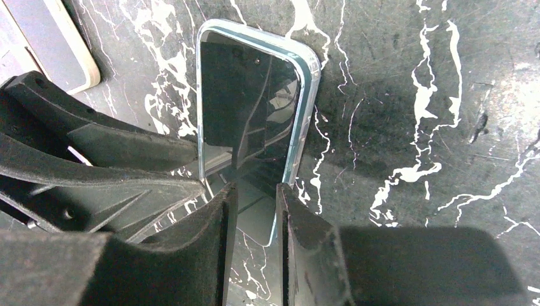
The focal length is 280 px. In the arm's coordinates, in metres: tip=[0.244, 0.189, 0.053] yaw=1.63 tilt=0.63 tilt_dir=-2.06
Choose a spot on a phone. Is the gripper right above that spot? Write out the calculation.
Phone: at (257, 68)
Spot straight below the gripper: (283, 160)
Offset right in the image ≈ -0.019 m
Offset up in the image ≈ 0.054 m
Image right, in the arm's axes = (cos(yaw), sin(yaw)) = (cos(1.63), sin(1.63)) = (-0.059, 0.998)
Image up, in the arm's axes = (-sin(yaw), cos(yaw)) = (-0.998, -0.059)
Move = offset right × image right + offset up × image up = -0.019 × (-0.059, 0.998) + 0.054 × (-0.998, -0.059) = (-0.053, -0.022) m
Goal = tip + move = (0.244, 0.189) + (-0.053, -0.022) = (0.191, 0.167) m
Length of the move = √((-0.053)² + (-0.022)²) = 0.057 m
Lined up (within 0.02 m)? 0.057 ≥ 0.02, so no
